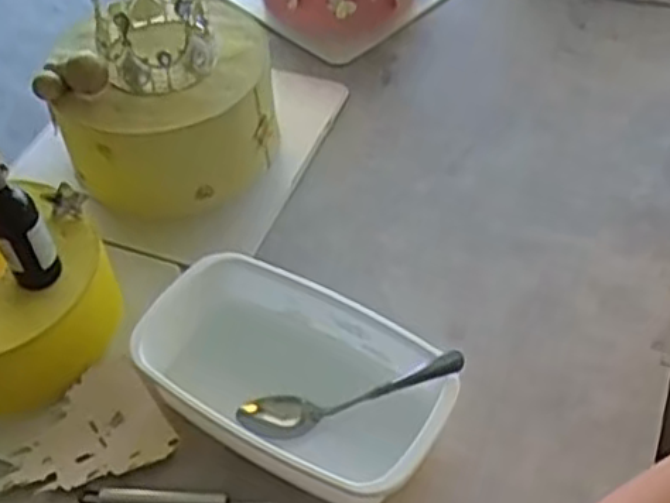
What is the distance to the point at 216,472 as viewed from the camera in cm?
63.7

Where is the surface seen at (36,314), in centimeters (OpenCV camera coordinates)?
(-21.5, 4.5, 64.7)

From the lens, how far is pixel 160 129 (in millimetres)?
746

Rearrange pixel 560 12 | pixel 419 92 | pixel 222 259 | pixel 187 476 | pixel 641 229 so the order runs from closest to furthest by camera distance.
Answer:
1. pixel 187 476
2. pixel 222 259
3. pixel 641 229
4. pixel 419 92
5. pixel 560 12

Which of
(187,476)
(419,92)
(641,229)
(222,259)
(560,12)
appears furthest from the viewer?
(560,12)

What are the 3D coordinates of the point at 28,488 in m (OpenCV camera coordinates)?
(-0.219, 0.169, 0.643)

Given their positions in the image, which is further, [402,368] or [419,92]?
[419,92]

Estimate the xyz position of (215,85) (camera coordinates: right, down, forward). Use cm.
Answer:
(-10.2, -14.2, 77.2)

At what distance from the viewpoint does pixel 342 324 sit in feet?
2.271

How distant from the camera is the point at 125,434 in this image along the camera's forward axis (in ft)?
2.199

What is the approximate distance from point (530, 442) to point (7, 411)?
0.396 m

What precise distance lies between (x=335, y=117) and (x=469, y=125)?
13.1 centimetres

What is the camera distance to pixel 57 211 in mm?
701

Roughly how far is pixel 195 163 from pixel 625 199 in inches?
15.53

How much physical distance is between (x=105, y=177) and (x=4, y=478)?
0.273 metres

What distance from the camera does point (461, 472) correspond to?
24.99 inches

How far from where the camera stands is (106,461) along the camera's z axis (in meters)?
0.656

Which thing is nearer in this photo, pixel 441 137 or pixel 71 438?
pixel 71 438

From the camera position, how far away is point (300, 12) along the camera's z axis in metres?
0.947

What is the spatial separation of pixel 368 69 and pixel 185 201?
25.3 cm

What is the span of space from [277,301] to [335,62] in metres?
0.356

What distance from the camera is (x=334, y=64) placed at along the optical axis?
96.3cm

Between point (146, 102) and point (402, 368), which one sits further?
point (146, 102)
